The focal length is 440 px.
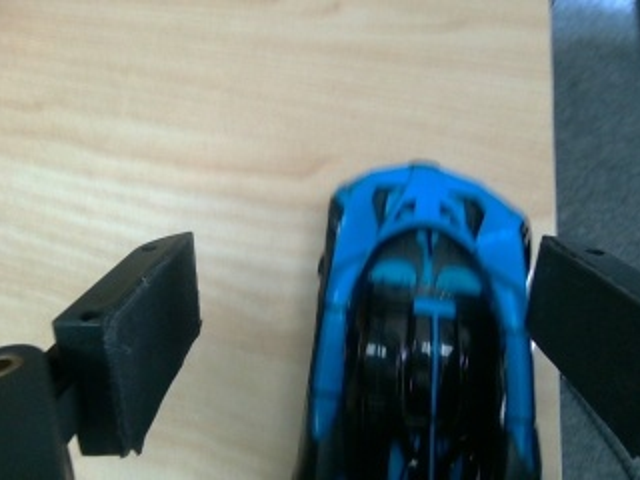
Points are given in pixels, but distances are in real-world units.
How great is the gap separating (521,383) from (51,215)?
0.176m

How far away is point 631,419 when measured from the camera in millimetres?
71

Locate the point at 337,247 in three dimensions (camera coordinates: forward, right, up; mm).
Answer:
(136, 5, -2)

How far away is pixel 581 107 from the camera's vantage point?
3.197 feet

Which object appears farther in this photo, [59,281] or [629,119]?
[629,119]

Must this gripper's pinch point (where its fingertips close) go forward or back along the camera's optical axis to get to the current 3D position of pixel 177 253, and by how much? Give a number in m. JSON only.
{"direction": "back", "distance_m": 0.023}

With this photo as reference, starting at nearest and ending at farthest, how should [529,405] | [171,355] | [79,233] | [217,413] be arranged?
1. [171,355]
2. [529,405]
3. [217,413]
4. [79,233]

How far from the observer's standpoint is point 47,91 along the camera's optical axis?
0.200 metres

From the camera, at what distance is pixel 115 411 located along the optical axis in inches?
2.66

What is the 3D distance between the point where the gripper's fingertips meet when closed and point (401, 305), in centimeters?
2.2

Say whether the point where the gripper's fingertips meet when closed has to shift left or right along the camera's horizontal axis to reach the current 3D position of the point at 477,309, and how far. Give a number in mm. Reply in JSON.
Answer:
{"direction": "right", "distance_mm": 34}

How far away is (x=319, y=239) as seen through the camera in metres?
0.166

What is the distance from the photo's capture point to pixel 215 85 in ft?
0.659

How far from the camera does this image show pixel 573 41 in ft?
3.500

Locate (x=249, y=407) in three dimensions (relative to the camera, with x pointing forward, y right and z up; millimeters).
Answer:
(140, -23, -54)

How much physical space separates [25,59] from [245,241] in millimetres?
151

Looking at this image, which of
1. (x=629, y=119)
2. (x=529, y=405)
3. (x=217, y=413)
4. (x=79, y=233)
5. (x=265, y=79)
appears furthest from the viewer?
(x=629, y=119)

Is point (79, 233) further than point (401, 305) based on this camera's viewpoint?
Yes

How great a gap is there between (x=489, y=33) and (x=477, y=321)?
16.4cm

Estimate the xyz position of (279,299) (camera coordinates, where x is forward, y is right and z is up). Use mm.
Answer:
(156, -15, -21)

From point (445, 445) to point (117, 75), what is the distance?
0.205 meters

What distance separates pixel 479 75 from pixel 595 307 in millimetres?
155

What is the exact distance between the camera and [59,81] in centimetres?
20.3

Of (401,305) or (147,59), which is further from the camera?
(147,59)

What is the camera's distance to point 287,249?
164 mm

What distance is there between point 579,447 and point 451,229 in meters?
0.745

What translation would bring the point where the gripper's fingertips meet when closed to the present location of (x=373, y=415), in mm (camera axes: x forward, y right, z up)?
(1, 5, -39)
